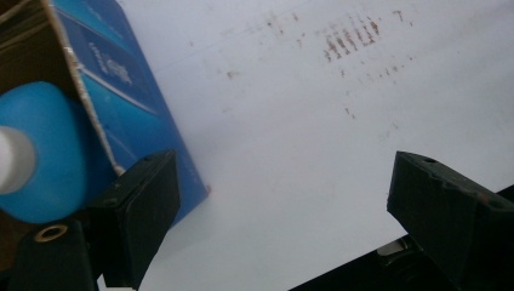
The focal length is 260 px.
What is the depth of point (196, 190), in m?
0.278
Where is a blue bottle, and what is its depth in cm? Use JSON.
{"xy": [39, 150], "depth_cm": 13.4}
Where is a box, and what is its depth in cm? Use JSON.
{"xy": [130, 79], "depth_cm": 21.8}
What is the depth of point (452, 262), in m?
0.067
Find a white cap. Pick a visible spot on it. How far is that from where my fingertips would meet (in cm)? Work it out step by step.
Where the fingertips would meet: pixel (281, 161), depth ≈ 11.2 cm
White cap: pixel (13, 159), depth ≈ 11.7 cm
Forward = object depth - fingertip depth = 11.7 - 11.2 = 0.5 cm
Right of the fingertips ≈ -11.9 cm
Down from the fingertips ≈ 0.0 cm
Total distance = √(forward² + right² + down²) = √(0.5² + (-11.9)² + 0.0²) = 11.9 cm
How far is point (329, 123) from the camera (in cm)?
30.7
